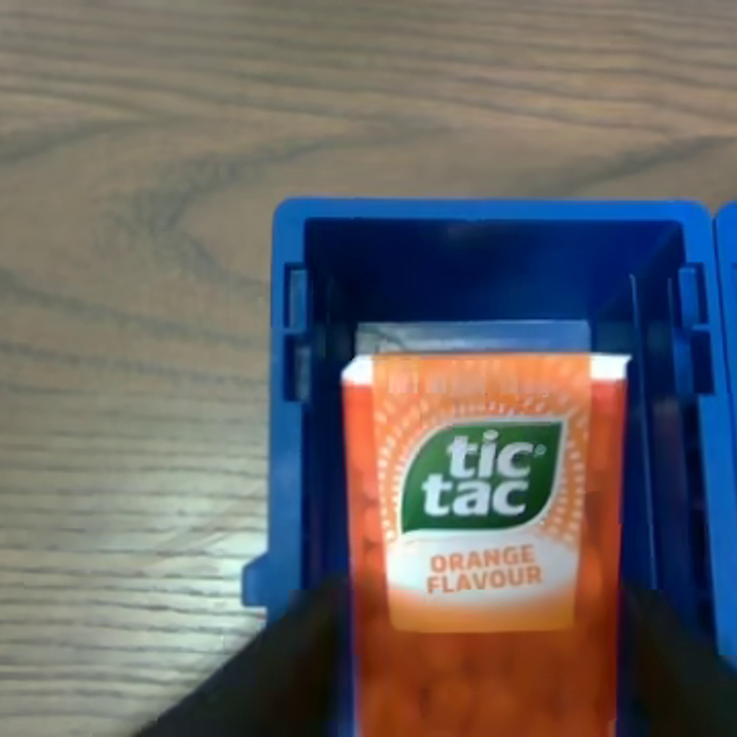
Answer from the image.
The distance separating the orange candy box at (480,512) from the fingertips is 0.02 meters.
